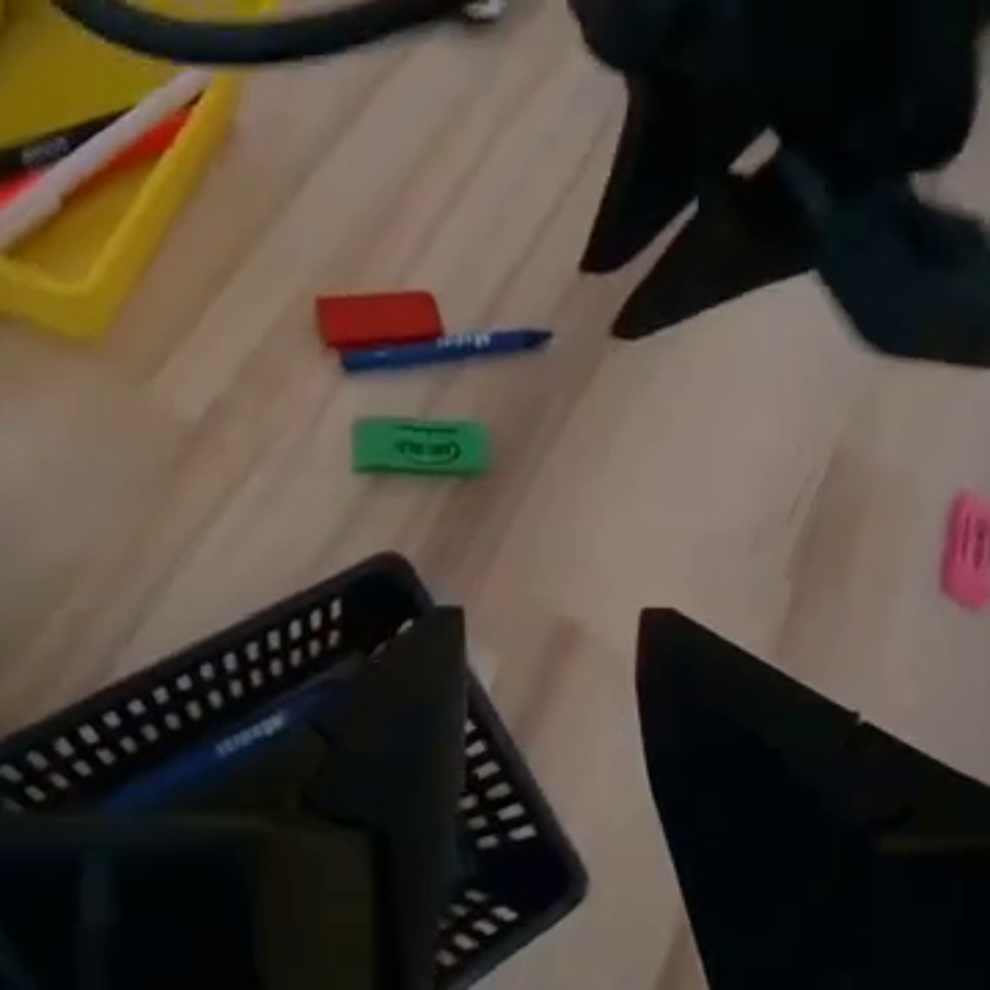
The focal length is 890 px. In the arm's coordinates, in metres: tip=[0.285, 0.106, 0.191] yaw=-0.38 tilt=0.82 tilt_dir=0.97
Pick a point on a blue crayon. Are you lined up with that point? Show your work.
Blue crayon: at (507, 342)
Spot straight below the gripper: (373, 825)
Offset right in the image: about 0.043 m
Offset up in the image: about 0.186 m
Image right, in the arm's axes = (cos(yaw), sin(yaw)) = (cos(-0.38), sin(-0.38)) = (0.929, -0.371)
Image up, in the arm's axes = (-sin(yaw), cos(yaw)) = (0.371, 0.929)
Move = offset right * image right + offset up * image up = 0.043 * (0.929, -0.371) + 0.186 * (0.371, 0.929) = (0.109, 0.157) m
New position = tip + move = (0.285, 0.106) + (0.109, 0.157) = (0.394, 0.263) m
Length of the move = sqrt(0.109^2 + 0.157^2) = 0.191 m
Lined up (within 0.02 m)? 0.191 >= 0.02, so no
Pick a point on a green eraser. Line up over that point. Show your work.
Green eraser: at (397, 444)
Spot straight below the gripper: (373, 825)
Offset right in the image: about 0.000 m
Offset up in the image: about 0.133 m
Image right, in the arm's axes = (cos(yaw), sin(yaw)) = (cos(-0.38), sin(-0.38)) = (0.929, -0.371)
Image up, in the arm's axes = (-sin(yaw), cos(yaw)) = (0.371, 0.929)
Move = offset right * image right + offset up * image up = 0.000 * (0.929, -0.371) + 0.133 * (0.371, 0.929) = (0.049, 0.124) m
New position = tip + move = (0.285, 0.106) + (0.049, 0.124) = (0.334, 0.230) m
Length of the move = sqrt(0.049^2 + 0.124^2) = 0.133 m
Already lined up (within 0.02 m)? 0.133 >= 0.02, so no
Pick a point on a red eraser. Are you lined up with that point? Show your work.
Red eraser: at (977, 518)
Spot straight below the gripper: (373, 825)
Offset right in the image: about 0.264 m
Offset up in the image: about 0.135 m
Image right, in the arm's axes = (cos(yaw), sin(yaw)) = (cos(-0.38), sin(-0.38)) = (0.929, -0.371)
Image up, in the arm's axes = (-sin(yaw), cos(yaw)) = (0.371, 0.929)
Move = offset right * image right + offset up * image up = 0.264 * (0.929, -0.371) + 0.135 * (0.371, 0.929) = (0.295, 0.027) m
New position = tip + move = (0.285, 0.106) + (0.295, 0.027) = (0.580, 0.133) m
Length of the move = sqrt(0.295^2 + 0.027^2) = 0.296 m
Lined up (within 0.02 m)? 0.296 >= 0.02, so no
